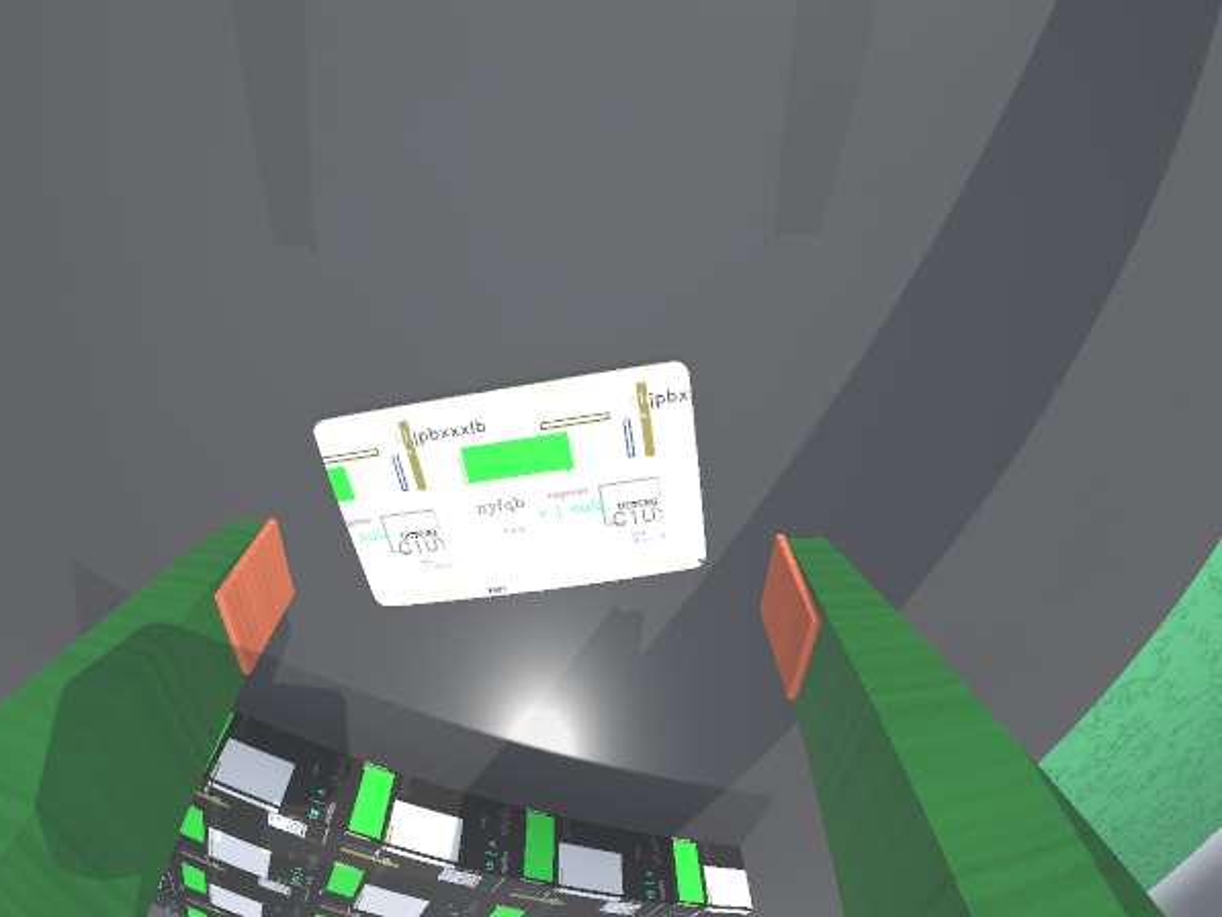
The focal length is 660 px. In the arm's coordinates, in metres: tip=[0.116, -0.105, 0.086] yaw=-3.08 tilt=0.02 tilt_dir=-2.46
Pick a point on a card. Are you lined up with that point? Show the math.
Card: at (522, 486)
Going straight down, the gripper lands at: (530, 472)
Error right in the picture ~ -0.002 m
Error up in the picture ~ -0.004 m
Picture right, in the arm's axes = (cos(yaw), sin(yaw)) = (cos(-3.08), sin(-3.08)) = (-0.998, -0.062)
Picture up, in the arm's axes = (-sin(yaw), cos(yaw)) = (0.062, -0.998)
Move = error right * picture right + error up * picture up = -0.002 * (-0.998, -0.062) + (-0.004) * (0.062, -0.998) = (0.002, 0.004) m
New position = tip + move = (0.116, -0.105) + (0.002, 0.004) = (0.118, -0.101) m
Length of the move = sqrt(0.002**2 + 0.004**2) = 0.004 m
Lined up (within 0.02 m)? 0.004 < 0.02, so yes
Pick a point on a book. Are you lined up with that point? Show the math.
Book: at (412, 848)
Going straight down, the gripper lands at: (530, 472)
Error right in the picture ~ -0.039 m
Error up in the picture ~ -0.121 m
Picture right, in the arm's axes = (cos(yaw), sin(yaw)) = (cos(-3.08), sin(-3.08)) = (-0.998, -0.062)
Picture up, in the arm's axes = (-sin(yaw), cos(yaw)) = (0.062, -0.998)
Move = error right * picture right + error up * picture up = -0.039 * (-0.998, -0.062) + (-0.121) * (0.062, -0.998) = (0.031, 0.123) m
New position = tip + move = (0.116, -0.105) + (0.031, 0.123) = (0.147, 0.018) m
Length of the move = sqrt(0.031**2 + 0.123**2) = 0.127 m
Lined up (within 0.02 m)? 0.127 >= 0.02, so no
